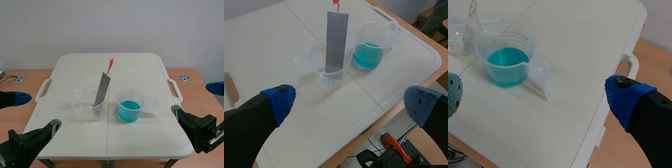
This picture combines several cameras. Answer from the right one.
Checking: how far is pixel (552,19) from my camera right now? 43.5 centimetres
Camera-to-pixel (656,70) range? 68.7 centimetres
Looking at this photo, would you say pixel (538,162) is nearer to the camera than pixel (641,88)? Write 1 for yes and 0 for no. 0
